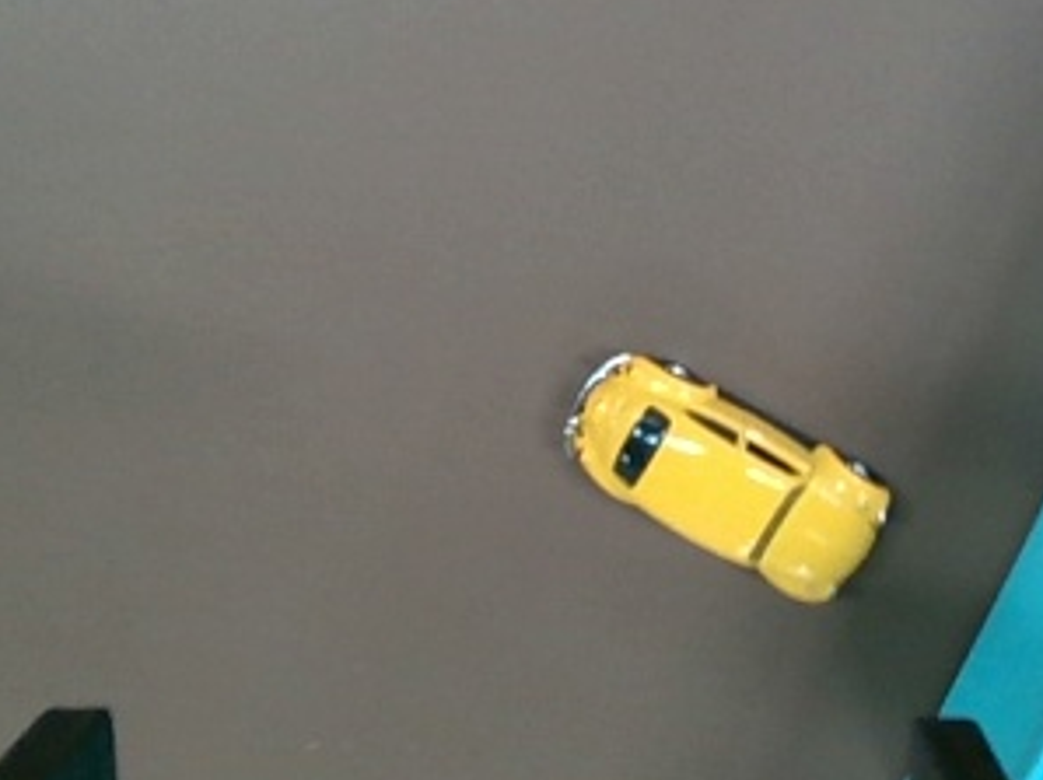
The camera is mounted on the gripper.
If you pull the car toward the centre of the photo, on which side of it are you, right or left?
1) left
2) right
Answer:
1)
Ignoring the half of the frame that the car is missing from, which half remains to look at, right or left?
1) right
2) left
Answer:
1)
